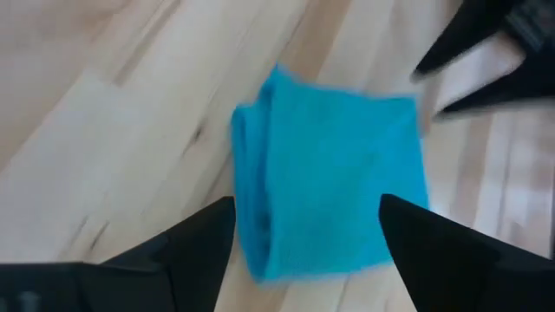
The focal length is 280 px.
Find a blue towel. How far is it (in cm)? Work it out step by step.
Pixel: (326, 142)
Opposite edges: (322, 87), (337, 272)
Size in pixels = √((337 - 322)² + (272 - 87)²) = 186 px
True size ≈ 13.2 cm
Depth = focal length · true size / size in pixels = 280 · 13.2 / 186 = 19.9 cm
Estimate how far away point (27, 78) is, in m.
0.15
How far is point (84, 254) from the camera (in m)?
0.15
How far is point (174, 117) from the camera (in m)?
0.18
